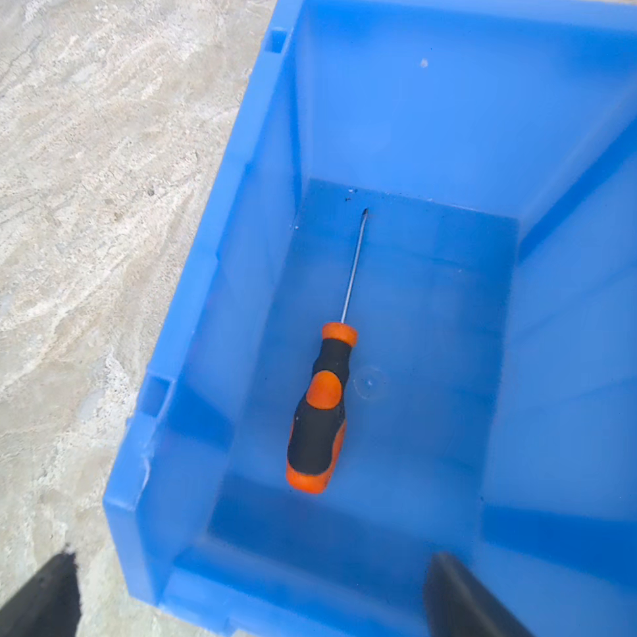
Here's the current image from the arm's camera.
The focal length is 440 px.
- hand move to the bin seen at (495, 2): right: 9.4 cm, up: 11.5 cm, forward: 14.3 cm
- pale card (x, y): not visible
- pixel of the screwdriver: (321, 402)
